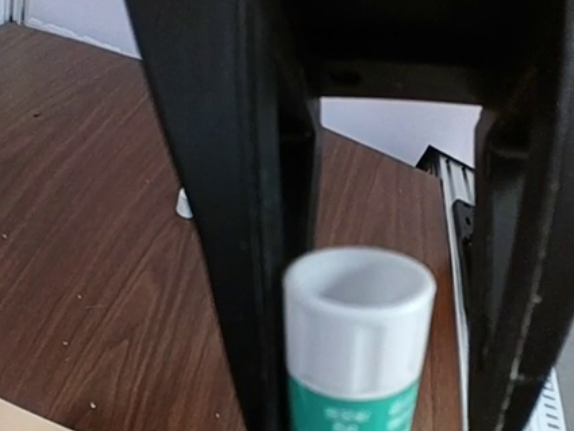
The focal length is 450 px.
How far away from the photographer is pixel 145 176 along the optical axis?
1.397 ft

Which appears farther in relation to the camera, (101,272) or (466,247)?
(466,247)

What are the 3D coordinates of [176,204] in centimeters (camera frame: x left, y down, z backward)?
(10.2, -1.1, -41.1)

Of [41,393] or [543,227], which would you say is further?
[41,393]

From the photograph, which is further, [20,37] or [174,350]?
[20,37]

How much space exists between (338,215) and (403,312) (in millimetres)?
429

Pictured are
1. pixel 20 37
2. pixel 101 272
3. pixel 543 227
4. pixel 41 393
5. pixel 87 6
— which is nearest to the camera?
pixel 543 227

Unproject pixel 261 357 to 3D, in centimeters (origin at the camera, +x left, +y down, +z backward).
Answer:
(0.4, 1.9, -6.0)

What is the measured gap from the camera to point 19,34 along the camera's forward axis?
0.564m

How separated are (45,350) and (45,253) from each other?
0.282 feet

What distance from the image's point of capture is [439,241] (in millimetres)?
506

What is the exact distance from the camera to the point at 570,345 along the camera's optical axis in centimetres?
44.1

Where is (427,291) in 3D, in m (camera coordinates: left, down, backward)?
(-0.017, 0.009, -0.053)

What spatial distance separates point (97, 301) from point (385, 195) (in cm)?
35.3

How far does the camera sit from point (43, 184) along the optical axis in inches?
14.85

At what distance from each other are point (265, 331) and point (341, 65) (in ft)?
0.209

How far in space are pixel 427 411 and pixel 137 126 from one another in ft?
1.337

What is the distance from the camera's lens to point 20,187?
0.365 meters

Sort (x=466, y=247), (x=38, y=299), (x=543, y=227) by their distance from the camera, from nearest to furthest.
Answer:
(x=543, y=227)
(x=38, y=299)
(x=466, y=247)

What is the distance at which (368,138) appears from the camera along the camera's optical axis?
681 mm

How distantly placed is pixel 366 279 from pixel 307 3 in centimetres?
5.4

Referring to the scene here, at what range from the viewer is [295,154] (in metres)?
0.097

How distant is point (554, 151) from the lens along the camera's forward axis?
0.151 ft
